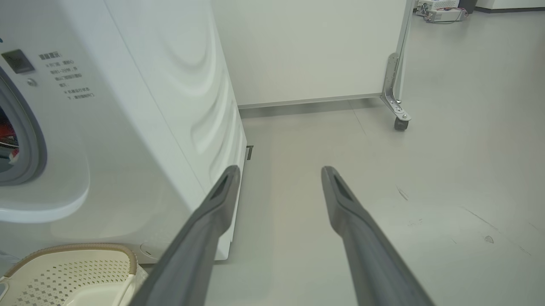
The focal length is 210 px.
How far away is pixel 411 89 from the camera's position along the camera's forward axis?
1.03 meters

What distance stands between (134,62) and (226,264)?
456 millimetres

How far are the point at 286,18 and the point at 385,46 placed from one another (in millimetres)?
380

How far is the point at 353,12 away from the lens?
0.69m

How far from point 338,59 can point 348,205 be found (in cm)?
85.9

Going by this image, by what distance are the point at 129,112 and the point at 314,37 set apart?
0.73m

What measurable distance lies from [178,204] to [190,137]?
0.386 feet

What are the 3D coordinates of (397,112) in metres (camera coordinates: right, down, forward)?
(0.488, -0.214, 0.798)

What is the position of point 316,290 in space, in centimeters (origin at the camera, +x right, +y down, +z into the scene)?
(9.9, 26.7, 44.3)

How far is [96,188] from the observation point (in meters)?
0.30

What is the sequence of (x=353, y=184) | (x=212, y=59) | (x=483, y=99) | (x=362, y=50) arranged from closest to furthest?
(x=212, y=59) → (x=353, y=184) → (x=362, y=50) → (x=483, y=99)

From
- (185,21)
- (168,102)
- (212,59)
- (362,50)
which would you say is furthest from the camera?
(362,50)

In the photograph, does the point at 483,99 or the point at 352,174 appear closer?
the point at 352,174

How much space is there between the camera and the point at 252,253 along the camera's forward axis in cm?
52.4

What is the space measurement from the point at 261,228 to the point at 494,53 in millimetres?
1887

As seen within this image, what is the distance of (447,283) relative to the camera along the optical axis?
415 millimetres

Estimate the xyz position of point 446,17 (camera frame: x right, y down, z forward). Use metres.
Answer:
(1.854, -1.579, 2.078)

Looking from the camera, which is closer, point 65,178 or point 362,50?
point 65,178

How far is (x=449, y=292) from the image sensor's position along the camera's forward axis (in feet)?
1.32

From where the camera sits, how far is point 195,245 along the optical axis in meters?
0.07

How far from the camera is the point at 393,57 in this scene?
785 millimetres

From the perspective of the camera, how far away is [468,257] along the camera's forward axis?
44.3cm

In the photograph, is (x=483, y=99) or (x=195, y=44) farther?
(x=483, y=99)
